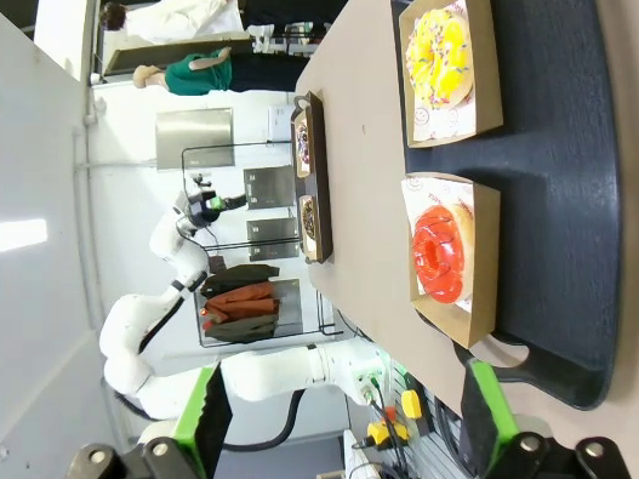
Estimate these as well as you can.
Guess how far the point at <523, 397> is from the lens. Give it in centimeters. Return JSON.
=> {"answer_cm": 33.2}
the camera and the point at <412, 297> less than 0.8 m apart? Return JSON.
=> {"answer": true}
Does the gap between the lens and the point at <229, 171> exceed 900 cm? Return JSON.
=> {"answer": false}
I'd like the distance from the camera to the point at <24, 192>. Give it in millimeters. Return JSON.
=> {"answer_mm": 2507}
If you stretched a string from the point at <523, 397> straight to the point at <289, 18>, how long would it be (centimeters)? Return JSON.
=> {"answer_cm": 236.3}
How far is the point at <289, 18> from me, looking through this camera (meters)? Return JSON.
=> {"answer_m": 2.233}
